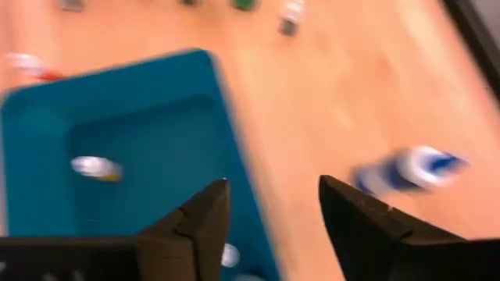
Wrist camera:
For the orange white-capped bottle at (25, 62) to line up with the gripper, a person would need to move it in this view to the right.
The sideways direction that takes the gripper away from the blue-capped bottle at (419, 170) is left.
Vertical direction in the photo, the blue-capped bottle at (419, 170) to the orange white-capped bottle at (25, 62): up.
